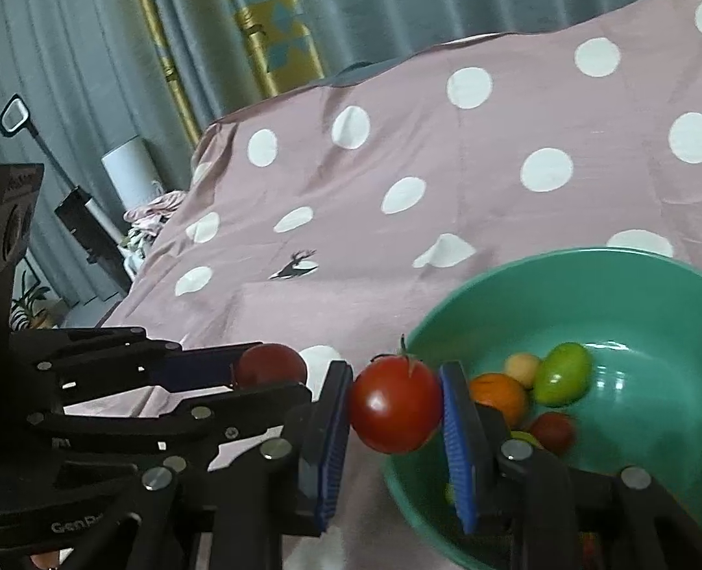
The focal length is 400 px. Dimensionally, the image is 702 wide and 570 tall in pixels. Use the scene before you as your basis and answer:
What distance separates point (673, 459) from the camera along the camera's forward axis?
0.15 meters

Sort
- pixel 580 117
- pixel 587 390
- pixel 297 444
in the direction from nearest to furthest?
pixel 297 444 < pixel 587 390 < pixel 580 117

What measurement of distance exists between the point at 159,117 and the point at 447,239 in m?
1.25

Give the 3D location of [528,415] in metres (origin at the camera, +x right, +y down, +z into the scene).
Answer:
(0.110, 0.084, 0.225)

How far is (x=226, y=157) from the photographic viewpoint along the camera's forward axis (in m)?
0.73

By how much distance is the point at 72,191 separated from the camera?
4.018 feet

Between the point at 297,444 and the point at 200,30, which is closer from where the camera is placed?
the point at 297,444

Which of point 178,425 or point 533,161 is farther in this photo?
point 533,161

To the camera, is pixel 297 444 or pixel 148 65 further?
pixel 148 65

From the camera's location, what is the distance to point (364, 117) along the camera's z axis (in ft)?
1.96

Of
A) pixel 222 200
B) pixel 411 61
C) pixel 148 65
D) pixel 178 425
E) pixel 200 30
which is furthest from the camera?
pixel 148 65

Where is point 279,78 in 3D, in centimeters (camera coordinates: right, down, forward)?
(-21.1, -56.7, 98.9)

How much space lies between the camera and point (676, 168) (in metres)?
0.32

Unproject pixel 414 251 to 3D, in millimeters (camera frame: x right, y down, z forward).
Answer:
(70, -37, 437)

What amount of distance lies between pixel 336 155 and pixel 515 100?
0.980 feet

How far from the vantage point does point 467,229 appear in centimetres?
43.0

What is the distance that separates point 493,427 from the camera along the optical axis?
0.281ft

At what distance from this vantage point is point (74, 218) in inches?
49.06

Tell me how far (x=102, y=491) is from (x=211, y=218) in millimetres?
701

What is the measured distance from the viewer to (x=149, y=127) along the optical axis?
1.22 meters

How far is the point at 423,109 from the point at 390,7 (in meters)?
0.51

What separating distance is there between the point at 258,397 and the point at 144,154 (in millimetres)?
1335

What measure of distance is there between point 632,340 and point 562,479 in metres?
0.21
